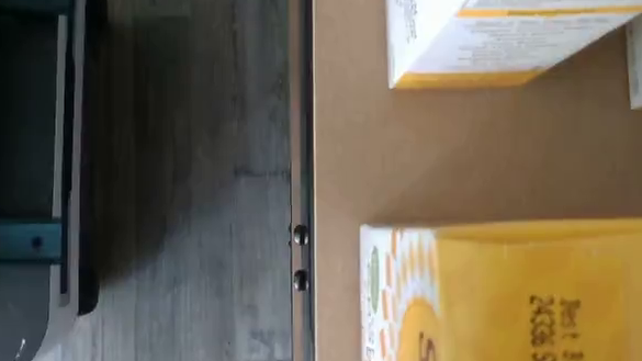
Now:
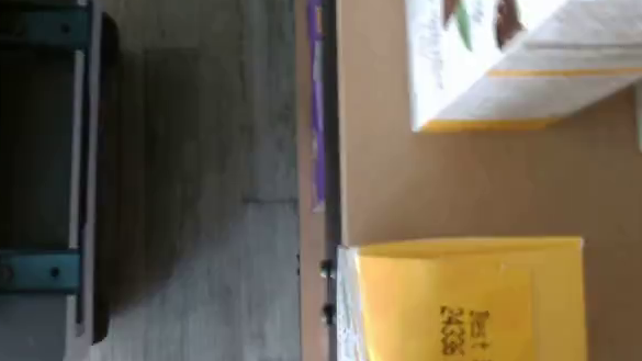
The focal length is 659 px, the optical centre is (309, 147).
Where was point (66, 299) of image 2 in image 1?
[49, 268]
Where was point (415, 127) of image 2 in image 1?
[391, 84]
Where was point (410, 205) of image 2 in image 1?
[386, 166]
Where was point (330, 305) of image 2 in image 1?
[303, 271]
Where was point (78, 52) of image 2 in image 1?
[61, 16]
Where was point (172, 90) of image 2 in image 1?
[163, 59]
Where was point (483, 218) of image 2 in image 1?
[462, 180]
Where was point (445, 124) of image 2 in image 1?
[420, 78]
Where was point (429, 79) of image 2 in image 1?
[403, 28]
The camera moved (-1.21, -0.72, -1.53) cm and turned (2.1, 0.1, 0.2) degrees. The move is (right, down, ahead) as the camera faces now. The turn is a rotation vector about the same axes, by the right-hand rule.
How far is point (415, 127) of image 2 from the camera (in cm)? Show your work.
In image 1: (391, 84)
Lens distortion: small
Without the rotation = (391, 84) rotated by (-2.1, -0.1, -0.2) degrees = (389, 108)
Parallax in x = 389 - 415 = -26 px
Pixels from centre = 389 - 309 = 80 px
Depth = (focal length * move right - pixels from centre * move ahead) / parallax = (659 * (-1.21) - 80 * (-1.53)) / (-26) = (-797.39 - (-122.4)) / (-26) = -674.99 / (-26) = 26.0 cm
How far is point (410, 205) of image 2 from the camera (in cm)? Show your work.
In image 1: (386, 166)
Lens distortion: small
Without the rotation = (386, 166) rotated by (-2.1, -0.1, -0.2) degrees = (385, 190)
Parallax in x = 385 - 410 = -25 px
Pixels from centre = 385 - 309 = 76 px
Depth = (focal length * move right - pixels from centre * move ahead) / parallax = (659 * (-1.21) - 76 * (-1.53)) / (-25) = (-797.39 - (-116.28)) / (-25) = -681.11 / (-25) = 27.2 cm
